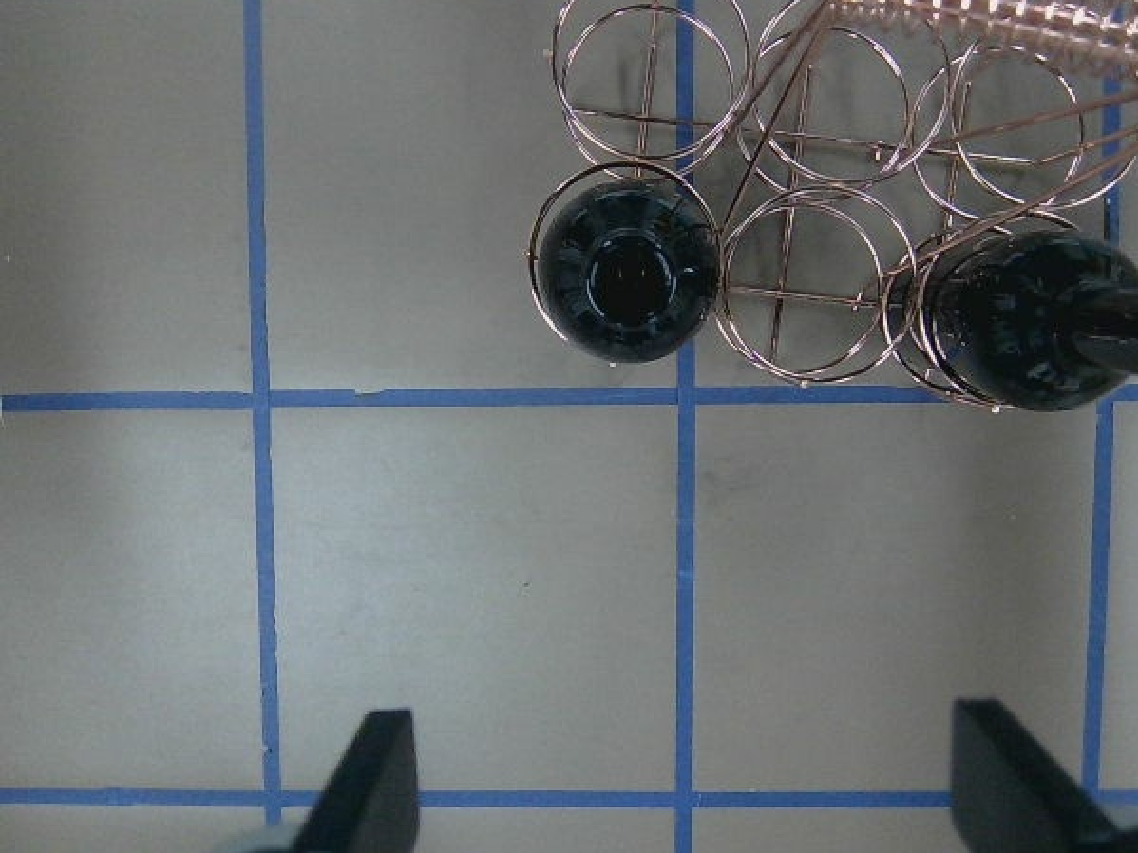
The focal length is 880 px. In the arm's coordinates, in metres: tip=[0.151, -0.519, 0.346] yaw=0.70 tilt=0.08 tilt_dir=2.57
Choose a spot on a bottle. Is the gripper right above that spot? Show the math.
Bottle: at (1045, 318)
Going straight down, the gripper lands at: (651, 492)
Gap right in the image ≈ 0.142 m
Gap up in the image ≈ 0.083 m
Image right, in the arm's axes = (cos(yaw), sin(yaw)) = (cos(0.70), sin(0.70)) = (0.765, 0.644)
Image up, in the arm's axes = (-sin(yaw), cos(yaw)) = (-0.644, 0.765)
Move = gap right × image right + gap up × image up = 0.142 × (0.765, 0.644) + 0.083 × (-0.644, 0.765) = (0.055, 0.155) m
Target = tip + move = (0.151, -0.519) + (0.055, 0.155) = (0.206, -0.364) m
Length of the move = √(0.055² + 0.155²) = 0.164 m
Lined up (within 0.02 m)? 0.164 ≥ 0.02, so no
